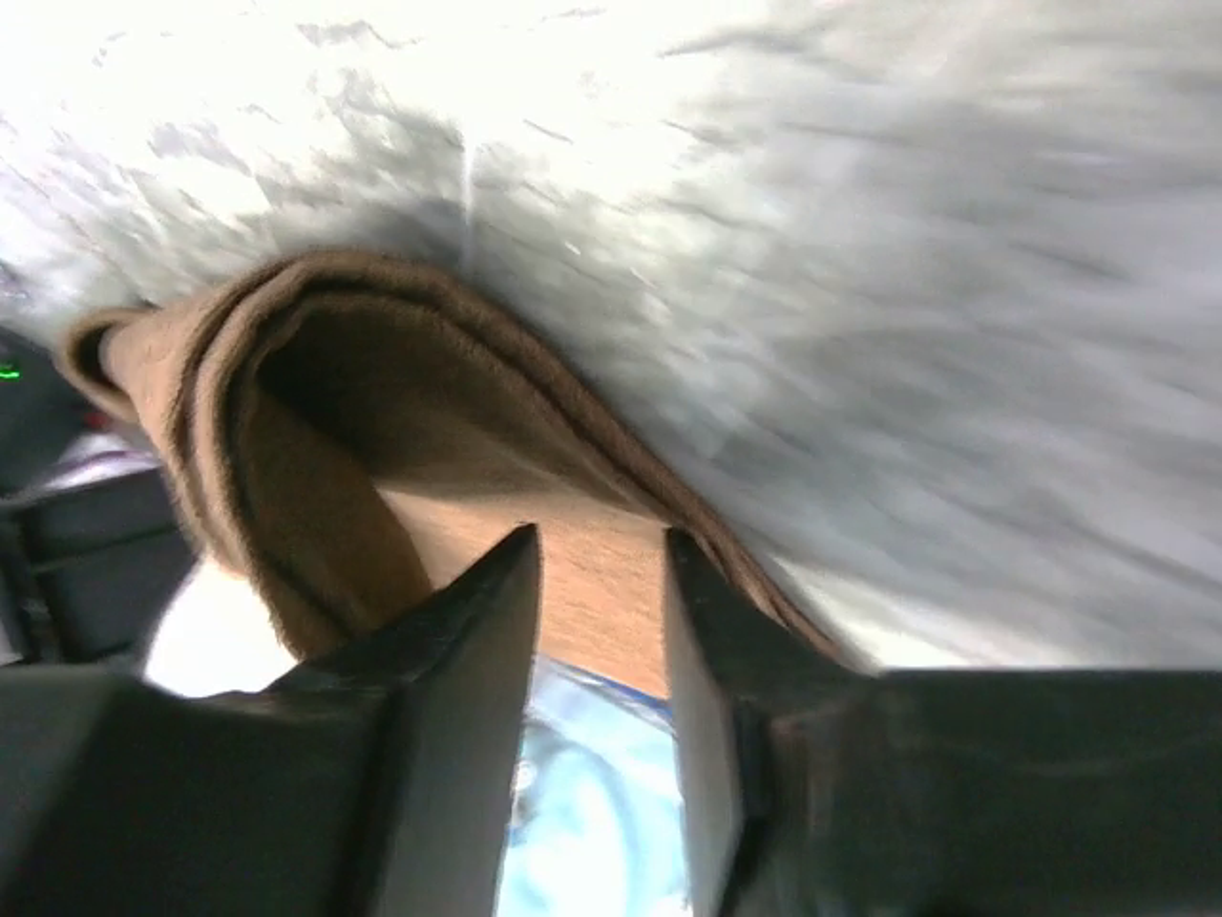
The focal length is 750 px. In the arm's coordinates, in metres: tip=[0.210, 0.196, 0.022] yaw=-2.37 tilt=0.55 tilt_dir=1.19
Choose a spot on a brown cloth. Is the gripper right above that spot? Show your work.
Brown cloth: pixel (354, 419)
Going straight down, the gripper lands at: (616, 519)
Gap right in the picture ~ -0.056 m
Gap up in the picture ~ 0.007 m
Picture right, in the arm's axes = (cos(yaw), sin(yaw)) = (cos(-2.37), sin(-2.37)) = (-0.717, -0.697)
Picture up, in the arm's axes = (-sin(yaw), cos(yaw)) = (0.697, -0.717)
Move = gap right * picture right + gap up * picture up = -0.056 * (-0.717, -0.697) + 0.007 * (0.697, -0.717) = (0.045, 0.034) m
New position = tip + move = (0.210, 0.196) + (0.045, 0.034) = (0.255, 0.230) m
Distance to move = sqrt(0.045**2 + 0.034**2) = 0.056 m
Lined up (within 0.02 m)? 0.056 >= 0.02, so no
